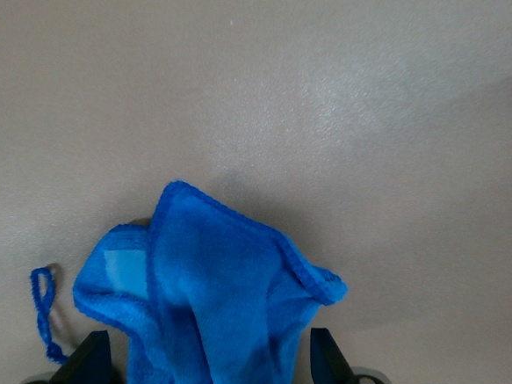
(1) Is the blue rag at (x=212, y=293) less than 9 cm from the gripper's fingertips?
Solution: yes
